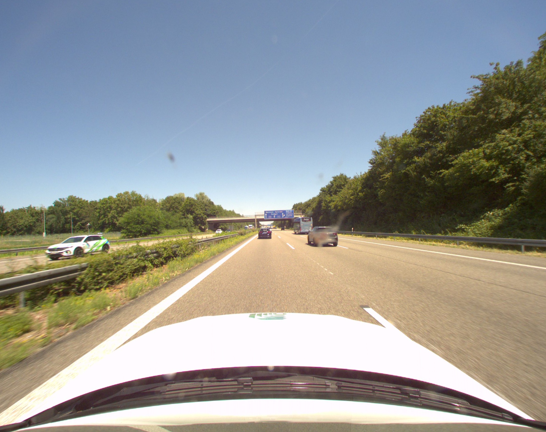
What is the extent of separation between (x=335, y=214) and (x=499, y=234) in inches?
1725

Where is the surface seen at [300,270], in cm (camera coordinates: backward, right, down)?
(-797, 93, 188)

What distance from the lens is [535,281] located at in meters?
6.36

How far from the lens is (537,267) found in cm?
828

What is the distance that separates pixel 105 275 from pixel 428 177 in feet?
99.1

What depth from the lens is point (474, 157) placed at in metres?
20.0

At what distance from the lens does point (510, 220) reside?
1681 cm

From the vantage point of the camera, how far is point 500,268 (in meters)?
8.09

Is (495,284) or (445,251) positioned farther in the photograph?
(445,251)

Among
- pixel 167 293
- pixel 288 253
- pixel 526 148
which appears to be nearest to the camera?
pixel 167 293

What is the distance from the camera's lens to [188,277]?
705 centimetres

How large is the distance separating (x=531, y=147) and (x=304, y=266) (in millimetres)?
21045

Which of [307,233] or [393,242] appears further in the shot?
[307,233]

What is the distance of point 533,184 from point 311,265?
58.2 feet

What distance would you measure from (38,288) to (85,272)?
1022 millimetres

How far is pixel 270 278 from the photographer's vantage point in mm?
6863

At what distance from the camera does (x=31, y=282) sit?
4.25 meters

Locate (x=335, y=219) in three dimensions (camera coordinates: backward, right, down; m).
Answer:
(-58.26, 15.46, 1.02)

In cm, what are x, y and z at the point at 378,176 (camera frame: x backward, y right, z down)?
(-3941, 1734, -641)

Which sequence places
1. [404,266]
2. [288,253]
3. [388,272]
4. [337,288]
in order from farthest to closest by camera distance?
[288,253] > [404,266] > [388,272] > [337,288]

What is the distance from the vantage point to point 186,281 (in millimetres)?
6553

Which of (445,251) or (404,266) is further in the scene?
(445,251)

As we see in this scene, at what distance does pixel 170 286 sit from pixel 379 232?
106ft
